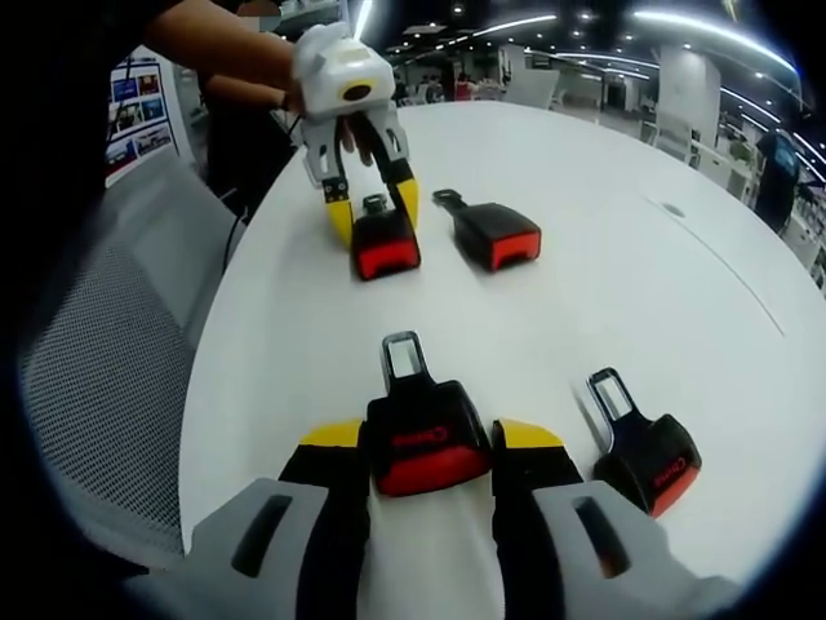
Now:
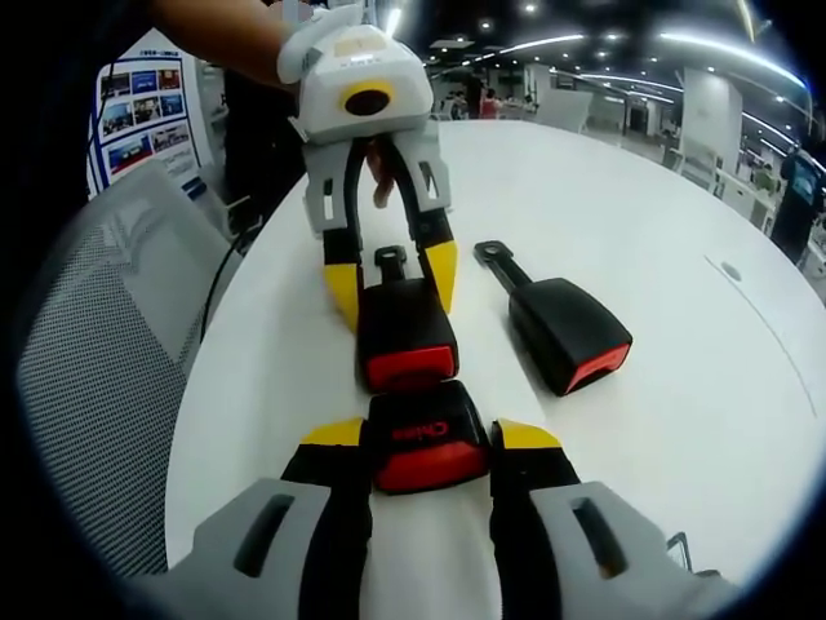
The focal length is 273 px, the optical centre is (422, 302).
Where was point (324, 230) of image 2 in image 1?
[323, 180]
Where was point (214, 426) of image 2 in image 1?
[237, 328]
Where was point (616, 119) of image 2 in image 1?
[593, 96]
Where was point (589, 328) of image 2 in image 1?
[505, 224]
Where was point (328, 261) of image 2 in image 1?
[328, 201]
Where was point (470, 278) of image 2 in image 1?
[431, 216]
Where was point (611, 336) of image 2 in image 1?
[523, 226]
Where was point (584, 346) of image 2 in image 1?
[499, 230]
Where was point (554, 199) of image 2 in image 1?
[506, 161]
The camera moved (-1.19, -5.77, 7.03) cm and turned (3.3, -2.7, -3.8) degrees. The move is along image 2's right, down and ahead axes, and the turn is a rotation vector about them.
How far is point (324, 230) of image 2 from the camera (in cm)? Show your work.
In image 1: (323, 180)
Lens distortion: too large to triangulate
Depth by eye ≈ 16.6 cm
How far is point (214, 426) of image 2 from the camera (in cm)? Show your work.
In image 1: (237, 328)
Lens distortion: too large to triangulate
Depth by eye ≈ 12.5 cm
